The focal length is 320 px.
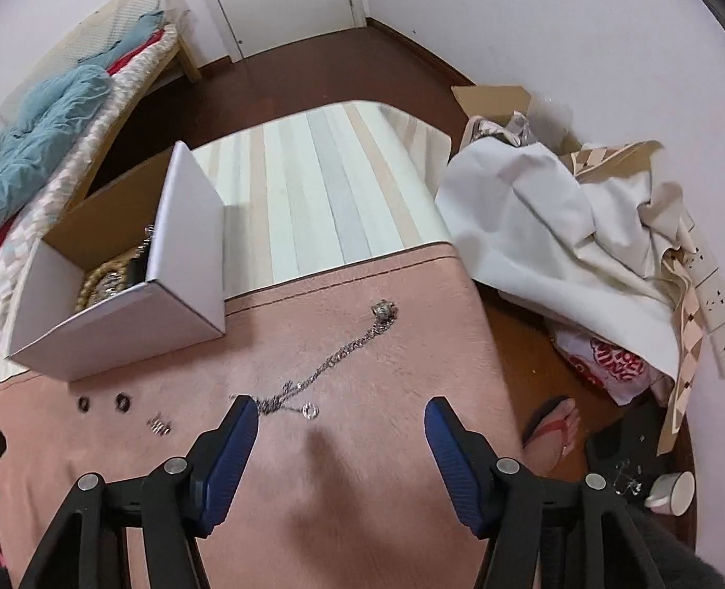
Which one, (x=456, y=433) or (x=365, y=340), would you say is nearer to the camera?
(x=456, y=433)

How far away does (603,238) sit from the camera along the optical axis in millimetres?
422

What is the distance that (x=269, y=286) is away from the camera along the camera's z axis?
0.648 feet

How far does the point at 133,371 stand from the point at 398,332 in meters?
0.185

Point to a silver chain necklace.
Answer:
[333,361]

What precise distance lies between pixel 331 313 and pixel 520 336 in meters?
0.543

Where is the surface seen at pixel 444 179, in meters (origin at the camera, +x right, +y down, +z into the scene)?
(0.176, -0.245, 0.637)

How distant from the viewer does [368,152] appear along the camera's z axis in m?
0.247

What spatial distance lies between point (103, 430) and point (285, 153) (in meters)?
0.273

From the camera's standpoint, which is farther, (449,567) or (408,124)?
(408,124)

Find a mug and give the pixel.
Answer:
[670, 491]

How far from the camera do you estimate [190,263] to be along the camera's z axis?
160 millimetres

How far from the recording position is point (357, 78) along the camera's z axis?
3.977 feet

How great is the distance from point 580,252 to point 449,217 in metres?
0.288

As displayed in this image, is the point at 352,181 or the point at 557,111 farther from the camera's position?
the point at 557,111

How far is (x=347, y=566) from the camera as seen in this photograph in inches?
4.62

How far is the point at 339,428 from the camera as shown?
15.3 centimetres

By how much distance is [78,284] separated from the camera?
22.3cm

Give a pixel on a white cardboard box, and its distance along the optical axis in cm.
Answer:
[124, 320], 13.8 cm

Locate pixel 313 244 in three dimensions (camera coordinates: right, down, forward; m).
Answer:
(-0.032, -0.033, 0.208)
